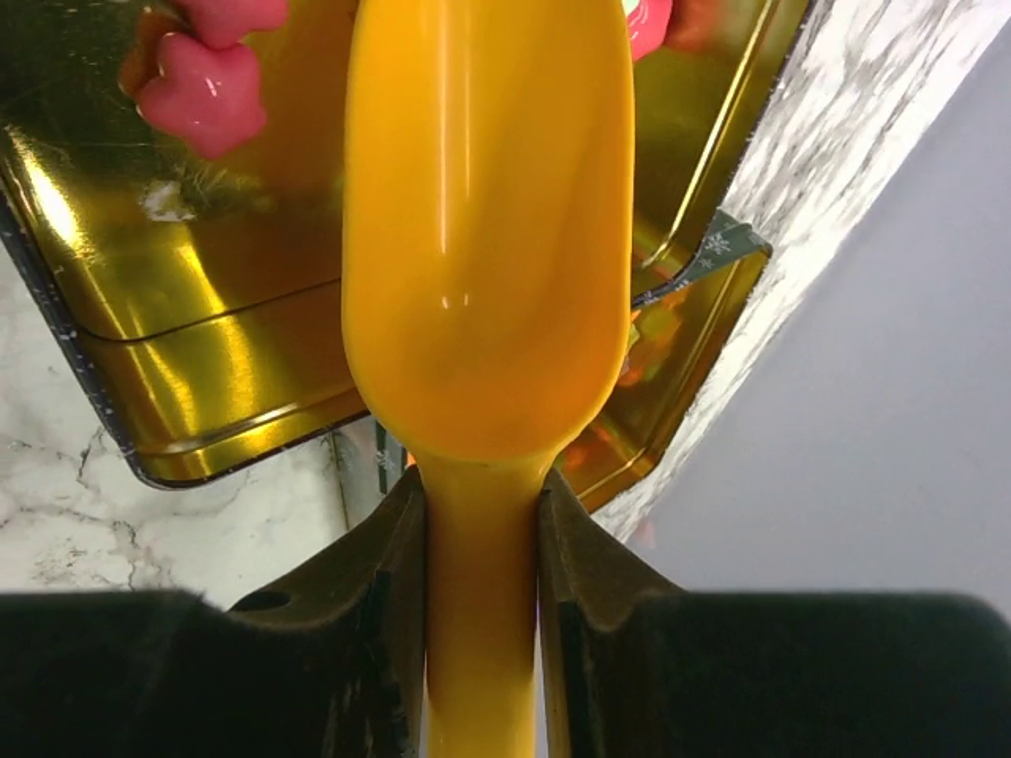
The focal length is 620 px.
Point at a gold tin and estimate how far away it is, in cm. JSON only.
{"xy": [180, 275], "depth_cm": 15.1}
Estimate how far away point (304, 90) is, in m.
0.14
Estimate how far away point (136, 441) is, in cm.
11.8
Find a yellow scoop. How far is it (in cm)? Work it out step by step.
Position in the image: (490, 153)
Opposite edges: (355, 375), (616, 380)
Span in the image = √((616 - 355)² + (380 - 375)²) = 261 px
True span ≈ 5.2 cm
Distance from the camera = focal length · true span / span in the image = 620 · 5.2 / 261 = 12.4 cm
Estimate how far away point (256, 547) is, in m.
0.26
